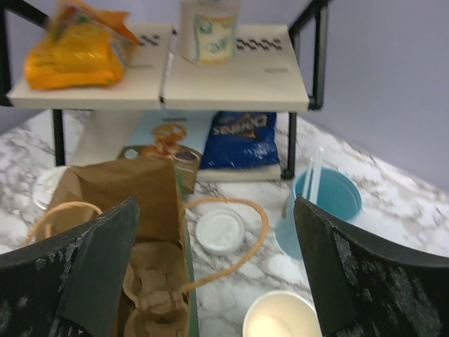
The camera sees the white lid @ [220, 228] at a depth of 53 centimetres.
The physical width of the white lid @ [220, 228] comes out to 9 centimetres.
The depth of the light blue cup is 47 centimetres.
